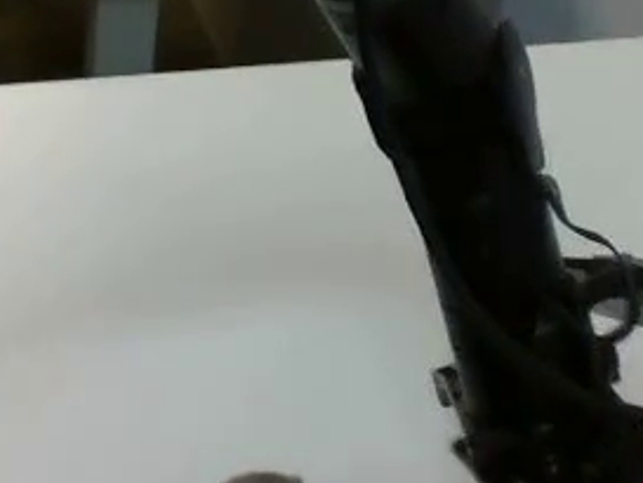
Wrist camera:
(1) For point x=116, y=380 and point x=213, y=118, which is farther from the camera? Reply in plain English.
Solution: Between point x=116, y=380 and point x=213, y=118, the one lying at greater depth is point x=213, y=118.
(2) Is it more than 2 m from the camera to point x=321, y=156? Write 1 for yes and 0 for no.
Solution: 0
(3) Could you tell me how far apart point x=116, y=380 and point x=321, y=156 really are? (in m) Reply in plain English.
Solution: The Euclidean distance from point x=116, y=380 to point x=321, y=156 measures 0.238 m.
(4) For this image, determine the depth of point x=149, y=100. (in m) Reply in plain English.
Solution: The range from the camera to point x=149, y=100 is 0.938 m.
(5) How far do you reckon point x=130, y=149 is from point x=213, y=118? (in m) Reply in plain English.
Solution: The segment joining point x=130, y=149 and point x=213, y=118 has a length of 0.065 m.
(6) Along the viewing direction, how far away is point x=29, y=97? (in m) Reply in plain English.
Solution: The picture puts point x=29, y=97 at a depth of 0.916 m.
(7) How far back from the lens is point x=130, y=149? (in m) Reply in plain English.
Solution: In this image, the depth of point x=130, y=149 is roughly 0.895 m.
